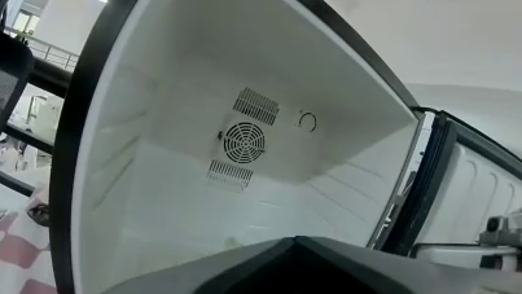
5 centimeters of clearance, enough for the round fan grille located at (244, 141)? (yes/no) No
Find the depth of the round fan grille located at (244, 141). 15.3 inches
